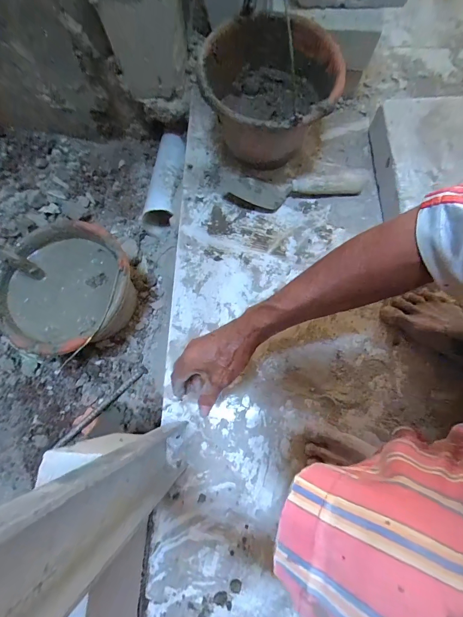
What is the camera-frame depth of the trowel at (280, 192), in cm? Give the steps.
Opposite edges: (221, 191), (364, 186)
Real size across the view ≈ 28.4 cm
Size in the image = √((364 - 221)² + (191 - 186)²) = 143 px
Focal length ≈ 310 px
Depth = focal length × real size / size in the image = 310 × 28.4 / 143 = 61.6 cm
